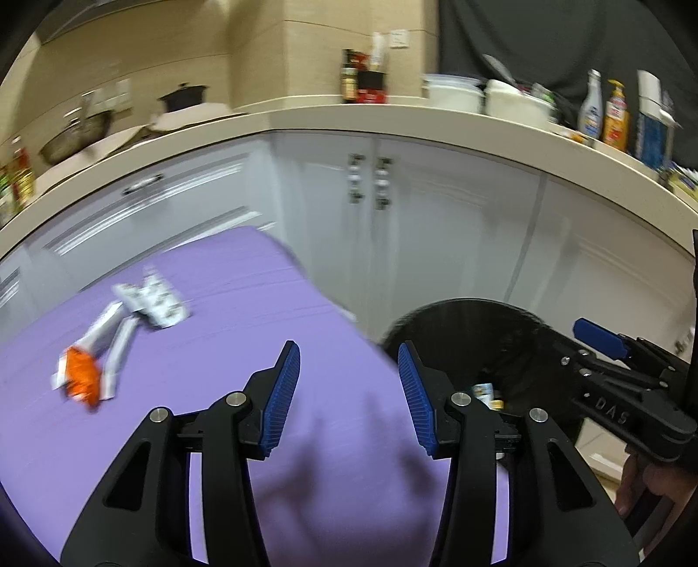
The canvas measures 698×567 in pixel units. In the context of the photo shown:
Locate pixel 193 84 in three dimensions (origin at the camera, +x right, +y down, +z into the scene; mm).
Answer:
(-725, -915, 830)

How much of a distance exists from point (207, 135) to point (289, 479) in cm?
76.7

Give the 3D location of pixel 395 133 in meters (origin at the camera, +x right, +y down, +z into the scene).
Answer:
(0.085, -0.282, 0.449)

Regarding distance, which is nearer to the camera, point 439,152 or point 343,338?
point 343,338

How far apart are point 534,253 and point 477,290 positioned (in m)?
0.155

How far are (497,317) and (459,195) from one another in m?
0.235

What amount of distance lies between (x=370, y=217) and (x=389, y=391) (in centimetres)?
51.3

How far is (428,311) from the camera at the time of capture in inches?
13.99

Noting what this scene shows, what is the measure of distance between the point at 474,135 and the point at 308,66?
0.764 metres

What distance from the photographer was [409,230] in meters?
0.578

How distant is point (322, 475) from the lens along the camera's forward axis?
0.131 m

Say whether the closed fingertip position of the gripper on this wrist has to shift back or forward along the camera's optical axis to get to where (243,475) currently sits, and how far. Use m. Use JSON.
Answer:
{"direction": "back", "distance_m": 0.081}

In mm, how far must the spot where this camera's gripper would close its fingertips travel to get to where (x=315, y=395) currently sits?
70

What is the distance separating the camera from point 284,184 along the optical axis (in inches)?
32.22

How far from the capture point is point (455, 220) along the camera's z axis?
0.487m

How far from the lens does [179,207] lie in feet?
2.036

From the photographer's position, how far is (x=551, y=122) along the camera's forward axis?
1.912 ft

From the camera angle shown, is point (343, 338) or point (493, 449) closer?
point (493, 449)

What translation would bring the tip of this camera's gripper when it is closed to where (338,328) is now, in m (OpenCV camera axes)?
(-0.010, 0.005, 0.102)

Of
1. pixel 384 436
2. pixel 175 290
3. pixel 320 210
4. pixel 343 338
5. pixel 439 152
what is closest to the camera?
pixel 384 436

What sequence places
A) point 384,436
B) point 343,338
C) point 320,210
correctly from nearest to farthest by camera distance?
point 384,436 < point 343,338 < point 320,210

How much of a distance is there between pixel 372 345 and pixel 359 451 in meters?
0.093

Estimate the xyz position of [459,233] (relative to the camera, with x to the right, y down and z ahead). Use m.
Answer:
(0.213, -0.096, 0.494)

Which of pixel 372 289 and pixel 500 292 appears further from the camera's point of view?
pixel 372 289

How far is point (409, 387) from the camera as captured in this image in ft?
0.323

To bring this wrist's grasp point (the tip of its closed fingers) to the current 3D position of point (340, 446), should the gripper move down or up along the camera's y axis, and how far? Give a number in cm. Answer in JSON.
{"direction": "down", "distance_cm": 6.9}

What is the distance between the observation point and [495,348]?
0.372 meters
